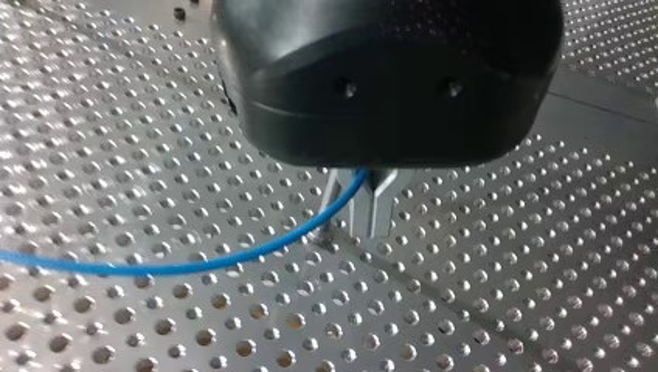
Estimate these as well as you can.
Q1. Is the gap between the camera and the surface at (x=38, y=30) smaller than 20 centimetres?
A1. no

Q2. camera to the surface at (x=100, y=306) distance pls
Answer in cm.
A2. 23.2 centimetres

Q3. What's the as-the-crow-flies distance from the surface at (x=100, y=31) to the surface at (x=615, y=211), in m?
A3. 0.409 metres

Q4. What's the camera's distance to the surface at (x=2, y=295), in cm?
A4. 22.6 centimetres

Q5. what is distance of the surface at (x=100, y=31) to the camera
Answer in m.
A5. 0.363 metres

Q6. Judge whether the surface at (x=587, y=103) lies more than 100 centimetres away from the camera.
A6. no

